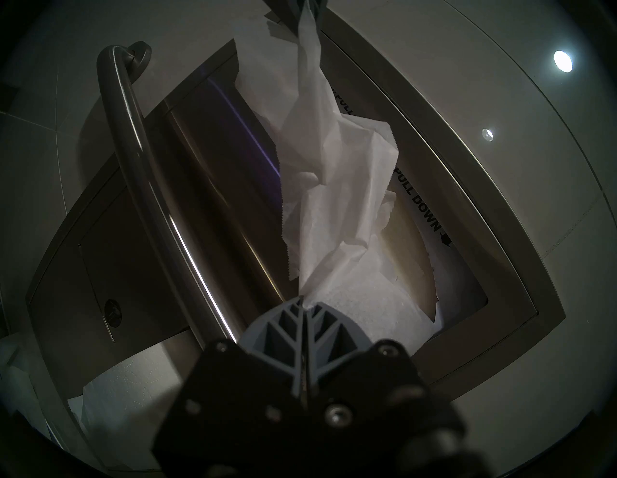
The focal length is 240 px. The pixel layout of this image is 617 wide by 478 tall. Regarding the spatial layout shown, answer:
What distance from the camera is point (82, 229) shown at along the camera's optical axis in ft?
0.962

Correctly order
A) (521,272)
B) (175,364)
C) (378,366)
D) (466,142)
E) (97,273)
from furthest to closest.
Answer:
(97,273) > (175,364) > (466,142) > (521,272) > (378,366)

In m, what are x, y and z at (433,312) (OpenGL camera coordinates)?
(0.113, -0.066, -0.195)

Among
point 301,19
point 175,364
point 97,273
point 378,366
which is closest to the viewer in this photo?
point 378,366

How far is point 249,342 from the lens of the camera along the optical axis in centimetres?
7.7

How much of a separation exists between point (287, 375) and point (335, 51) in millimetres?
273

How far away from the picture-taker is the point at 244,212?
23.1 centimetres

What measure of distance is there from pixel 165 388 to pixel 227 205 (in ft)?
0.620

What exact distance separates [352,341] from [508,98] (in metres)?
0.264

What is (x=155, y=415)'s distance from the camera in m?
0.186

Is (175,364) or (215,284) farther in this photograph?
(175,364)

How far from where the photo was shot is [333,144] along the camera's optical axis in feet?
0.460

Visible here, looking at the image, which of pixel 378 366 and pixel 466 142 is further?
pixel 466 142

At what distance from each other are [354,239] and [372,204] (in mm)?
23

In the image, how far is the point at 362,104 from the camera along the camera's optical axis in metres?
0.206

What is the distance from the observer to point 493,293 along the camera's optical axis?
0.171 m

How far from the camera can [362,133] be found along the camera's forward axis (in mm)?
139

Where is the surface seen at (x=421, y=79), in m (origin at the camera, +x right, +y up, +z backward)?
(0.111, 0.149, -0.199)

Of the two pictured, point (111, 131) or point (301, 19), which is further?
point (111, 131)

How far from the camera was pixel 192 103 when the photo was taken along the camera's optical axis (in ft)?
0.827

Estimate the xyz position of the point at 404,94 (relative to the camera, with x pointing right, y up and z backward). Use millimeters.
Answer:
(91, 130, -197)

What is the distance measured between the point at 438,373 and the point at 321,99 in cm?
22.5

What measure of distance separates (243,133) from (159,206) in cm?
11.1
